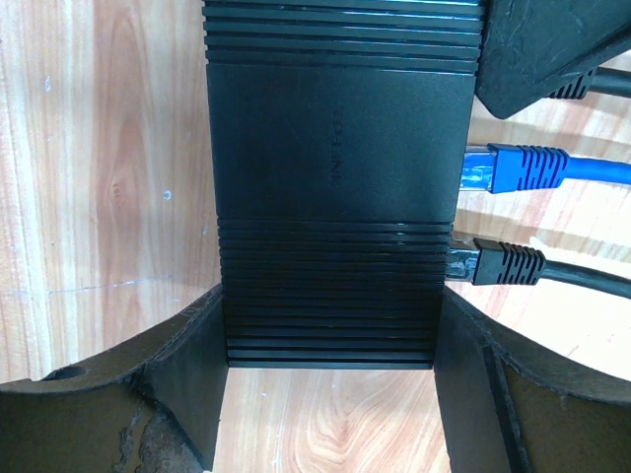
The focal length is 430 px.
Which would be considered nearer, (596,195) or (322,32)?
(322,32)

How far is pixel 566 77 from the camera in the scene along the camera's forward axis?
0.096 m

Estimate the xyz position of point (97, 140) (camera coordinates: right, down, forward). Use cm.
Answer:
(-6.7, -2.9, 13.4)

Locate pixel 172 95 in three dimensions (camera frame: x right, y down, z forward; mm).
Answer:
(-42, -42, 128)

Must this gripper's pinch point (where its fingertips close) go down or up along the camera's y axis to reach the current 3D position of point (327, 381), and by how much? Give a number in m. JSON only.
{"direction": "down", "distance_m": 0.040}

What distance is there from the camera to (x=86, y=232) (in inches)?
5.73

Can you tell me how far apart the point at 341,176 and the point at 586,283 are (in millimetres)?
92

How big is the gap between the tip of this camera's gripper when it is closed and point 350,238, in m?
0.037

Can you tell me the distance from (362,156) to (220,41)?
43 mm

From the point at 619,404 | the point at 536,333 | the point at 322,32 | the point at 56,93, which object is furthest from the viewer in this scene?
the point at 536,333

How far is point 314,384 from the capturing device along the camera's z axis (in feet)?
0.567

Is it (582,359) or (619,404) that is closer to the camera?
(619,404)

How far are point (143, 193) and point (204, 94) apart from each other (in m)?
0.038

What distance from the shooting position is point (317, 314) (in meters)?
0.126

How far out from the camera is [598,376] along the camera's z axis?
0.072m

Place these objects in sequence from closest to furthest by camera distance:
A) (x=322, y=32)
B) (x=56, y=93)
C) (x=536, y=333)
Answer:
(x=322, y=32) → (x=56, y=93) → (x=536, y=333)

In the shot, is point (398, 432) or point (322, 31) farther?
point (398, 432)

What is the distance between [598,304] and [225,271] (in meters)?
0.142

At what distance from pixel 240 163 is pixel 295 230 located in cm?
2.3

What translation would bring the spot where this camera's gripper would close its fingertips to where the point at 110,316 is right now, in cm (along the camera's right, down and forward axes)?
(-8.1, 1.1, 1.0)

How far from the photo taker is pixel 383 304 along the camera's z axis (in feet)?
0.407

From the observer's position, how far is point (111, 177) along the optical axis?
13.8 cm

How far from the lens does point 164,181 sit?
0.455 ft

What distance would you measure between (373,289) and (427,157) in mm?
40

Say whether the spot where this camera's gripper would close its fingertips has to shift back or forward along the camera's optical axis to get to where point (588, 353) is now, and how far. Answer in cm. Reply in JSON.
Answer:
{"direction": "forward", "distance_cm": 1.9}

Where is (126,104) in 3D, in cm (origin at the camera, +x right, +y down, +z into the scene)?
(-5.6, -3.9, 13.0)

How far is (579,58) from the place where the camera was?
0.302ft
